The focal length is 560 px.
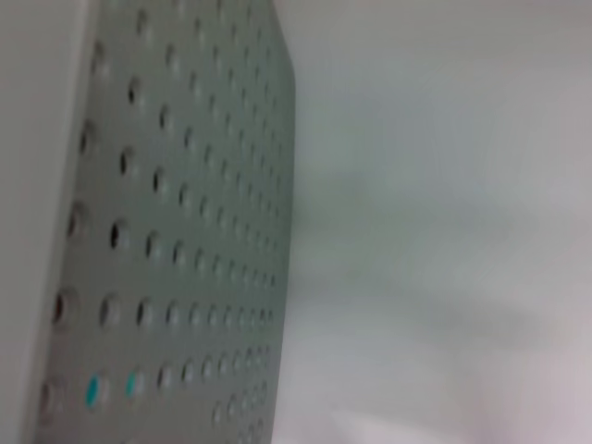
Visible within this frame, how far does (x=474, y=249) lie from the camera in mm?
192

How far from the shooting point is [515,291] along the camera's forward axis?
188mm

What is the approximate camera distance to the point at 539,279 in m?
0.187

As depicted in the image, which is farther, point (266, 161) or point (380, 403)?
point (380, 403)

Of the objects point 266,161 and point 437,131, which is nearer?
point 266,161

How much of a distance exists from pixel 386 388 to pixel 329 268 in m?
0.044

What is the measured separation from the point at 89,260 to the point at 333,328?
0.448 feet

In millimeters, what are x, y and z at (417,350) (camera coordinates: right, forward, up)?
(43, 191, -42)

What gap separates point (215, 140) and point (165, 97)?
25 millimetres

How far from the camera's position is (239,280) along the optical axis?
134mm

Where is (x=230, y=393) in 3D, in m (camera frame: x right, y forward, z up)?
(-0.014, 0.132, -0.039)

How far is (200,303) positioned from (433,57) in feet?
0.459

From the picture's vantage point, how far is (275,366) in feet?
0.597

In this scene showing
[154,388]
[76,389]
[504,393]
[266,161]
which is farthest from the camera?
[504,393]

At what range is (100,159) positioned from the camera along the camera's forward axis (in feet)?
0.236

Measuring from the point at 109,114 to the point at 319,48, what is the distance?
153mm

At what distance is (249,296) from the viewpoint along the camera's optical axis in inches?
5.61

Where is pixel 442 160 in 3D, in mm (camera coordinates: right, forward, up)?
(54, 199, 23)

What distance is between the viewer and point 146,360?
8.8cm

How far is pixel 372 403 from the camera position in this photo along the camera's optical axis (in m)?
0.191

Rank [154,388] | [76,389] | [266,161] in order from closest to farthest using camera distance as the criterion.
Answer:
[76,389], [154,388], [266,161]

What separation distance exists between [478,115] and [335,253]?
7.0 cm

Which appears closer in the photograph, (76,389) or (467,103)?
(76,389)
